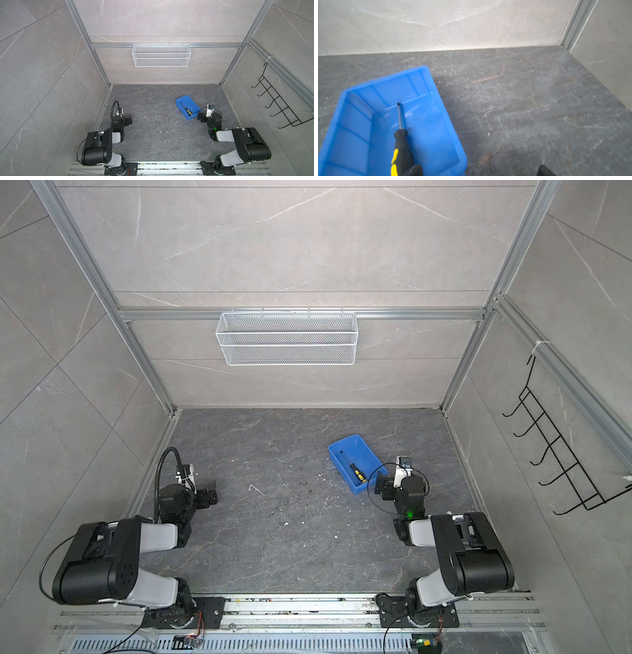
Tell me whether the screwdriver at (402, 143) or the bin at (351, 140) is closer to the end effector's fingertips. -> the screwdriver
